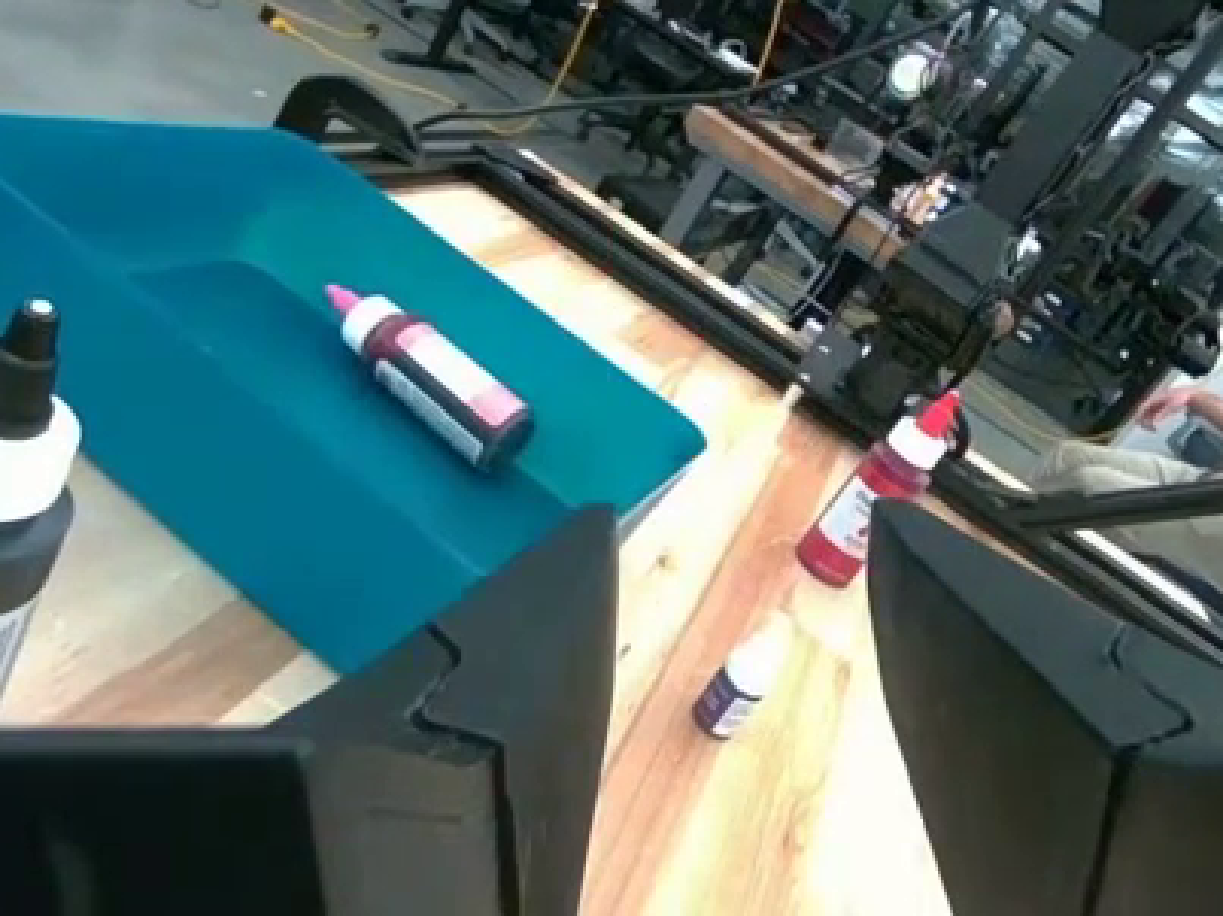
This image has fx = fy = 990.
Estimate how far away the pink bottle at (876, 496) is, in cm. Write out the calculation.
Real size ≈ 12.6 cm
Edges: (813, 575), (957, 395)
Apparent size = √((957 − 813)² + (575 − 395)²) = 231 px
Distance = focal length × real size / apparent size = 990 × 12.6 / 231 = 54.0 cm
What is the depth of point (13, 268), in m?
0.30
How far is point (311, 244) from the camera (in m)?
0.47
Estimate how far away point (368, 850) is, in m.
0.04
